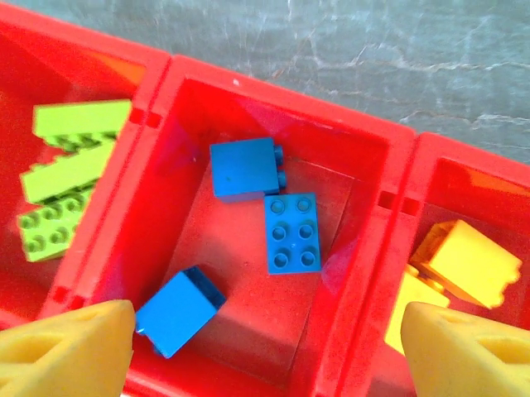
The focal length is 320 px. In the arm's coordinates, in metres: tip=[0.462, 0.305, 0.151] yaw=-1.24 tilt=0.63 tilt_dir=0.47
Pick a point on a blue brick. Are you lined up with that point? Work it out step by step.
Blue brick: pixel (293, 246)
Spot straight below the gripper: (287, 281)
Offset right in the picture ≈ 0.005 m
Offset up in the picture ≈ 0.023 m
Picture right, in the arm's axes = (cos(yaw), sin(yaw)) = (cos(-1.24), sin(-1.24)) = (0.325, -0.946)
Picture up, in the arm's axes = (-sin(yaw), cos(yaw)) = (0.946, 0.325)
Move = offset right × picture right + offset up × picture up = 0.005 × (0.325, -0.946) + 0.023 × (0.946, 0.325) = (0.023, 0.003) m
Target = tip + move = (0.462, 0.305) + (0.023, 0.003) = (0.485, 0.308) m
Distance to move = √(0.023² + 0.003²) = 0.023 m
Lined up (within 0.02 m)? 0.023 ≥ 0.02, so no
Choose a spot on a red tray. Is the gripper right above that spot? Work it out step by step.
Red tray: pixel (280, 339)
Spot straight below the gripper: (287, 281)
Offset right in the picture ≈ -0.005 m
Offset up in the picture ≈ -0.036 m
Picture right, in the arm's axes = (cos(yaw), sin(yaw)) = (cos(-1.24), sin(-1.24)) = (0.325, -0.946)
Picture up, in the arm's axes = (-sin(yaw), cos(yaw)) = (0.946, 0.325)
Move = offset right × picture right + offset up × picture up = -0.005 × (0.325, -0.946) + (-0.036) × (0.946, 0.325) = (-0.036, -0.007) m
Target = tip + move = (0.462, 0.305) + (-0.036, -0.007) = (0.426, 0.298) m
Distance to move = √((-0.036)² + (-0.007)²) = 0.037 m
Lined up (within 0.02 m)? 0.037 ≥ 0.02, so no
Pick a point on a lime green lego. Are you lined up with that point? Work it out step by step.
Lime green lego: pixel (50, 181)
Spot straight below the gripper: (287, 281)
Offset right in the picture ≈ -0.144 m
Offset up in the picture ≈ 0.062 m
Picture right, in the arm's axes = (cos(yaw), sin(yaw)) = (cos(-1.24), sin(-1.24)) = (0.325, -0.946)
Picture up, in the arm's axes = (-sin(yaw), cos(yaw)) = (0.946, 0.325)
Move = offset right × picture right + offset up × picture up = -0.144 × (0.325, -0.946) + 0.062 × (0.946, 0.325) = (0.012, 0.156) m
Target = tip + move = (0.462, 0.305) + (0.012, 0.156) = (0.474, 0.461) m
Distance to move = √(0.012² + 0.156²) = 0.156 m
Lined up (within 0.02 m)? 0.156 ≥ 0.02, so no
